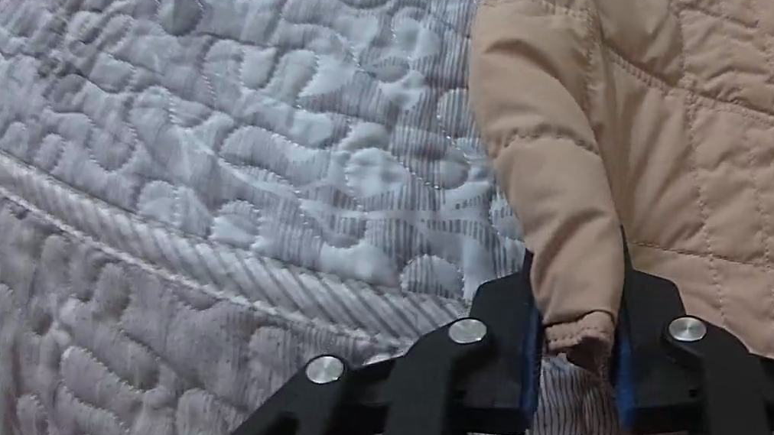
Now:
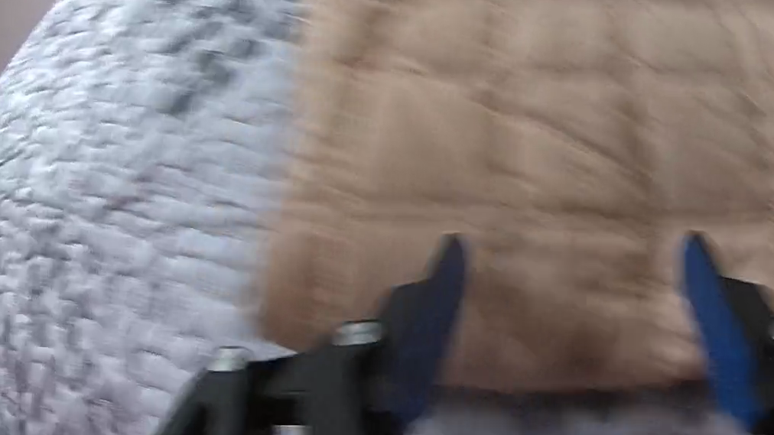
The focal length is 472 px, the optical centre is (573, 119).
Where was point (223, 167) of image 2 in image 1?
out of view
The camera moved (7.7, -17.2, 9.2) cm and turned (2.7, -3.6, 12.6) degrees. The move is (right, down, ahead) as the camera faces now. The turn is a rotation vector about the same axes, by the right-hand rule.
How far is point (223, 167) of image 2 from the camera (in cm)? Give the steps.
Match in image 1: out of view, so can't triangulate
Depth ≈ 19.5 cm
